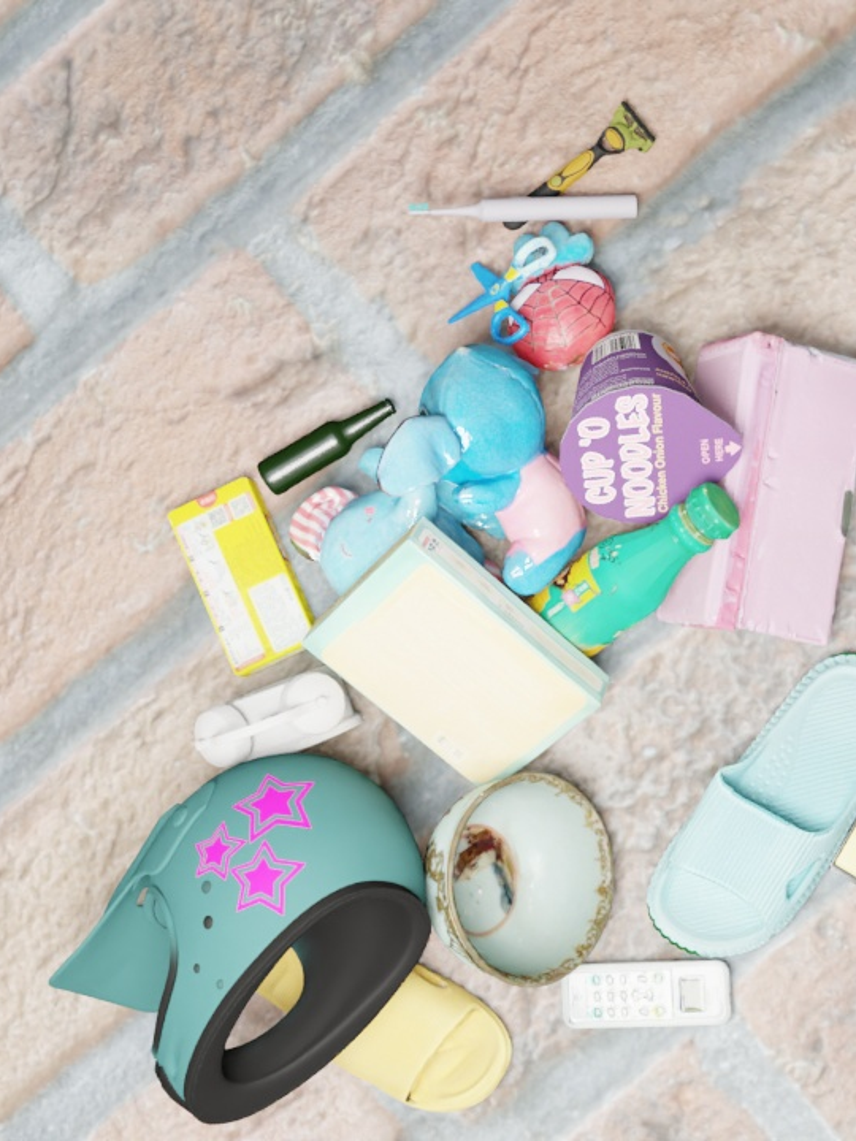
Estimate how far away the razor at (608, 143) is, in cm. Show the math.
Edge pixels: (529, 196), (626, 100)
Physical span across the line of sight ≈ 11.4 cm
Span in the image = √((626 − 529)² + (196 − 100)²) = 136 px
Focal length ≈ 1450 px
Depth = focal length × physical span / span in the image = 1450 × 11.4 / 136 = 121.5 cm
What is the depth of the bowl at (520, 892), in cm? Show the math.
Edge pixels: (523, 771), (523, 986)
Physical span across the line of sight ≈ 16.7 cm
Span in the image = 986 − 771 = 215 px
Depth = focal length × physical span / span in the image = 1450 × 16.7 / 215 = 112.6 cm
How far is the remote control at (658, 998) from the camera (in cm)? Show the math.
Edge pixels: (561, 996), (731, 992)
Physical span across the line of sight ≈ 13.4 cm
Span in the image = √((731 − 561)² + (996 − 992)²) = 170 px
Depth = focal length × physical span / span in the image = 1450 × 13.4 / 170 = 114.3 cm
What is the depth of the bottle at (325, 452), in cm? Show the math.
Edge pixels: (264, 481), (393, 402)
Physical span across the line of sight ≈ 12.6 cm
Span in the image = √((393 − 264)² + (481 − 402)²) = 151 px
Depth = focal length × physical span / span in the image = 1450 × 12.6 / 151 = 121.0 cm
